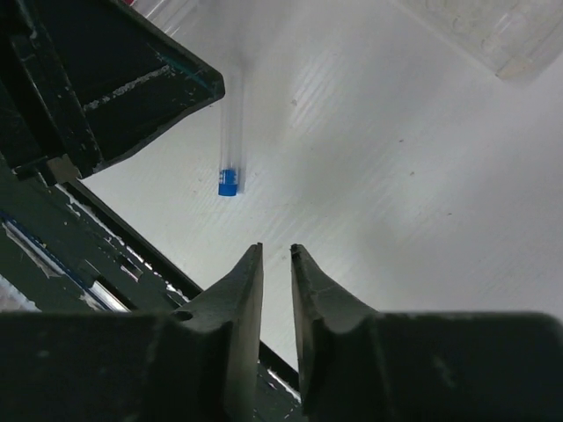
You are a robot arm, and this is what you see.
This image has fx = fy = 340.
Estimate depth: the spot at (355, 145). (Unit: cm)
21.3 cm
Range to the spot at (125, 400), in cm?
3.0 cm
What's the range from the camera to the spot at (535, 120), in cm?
18.5 cm
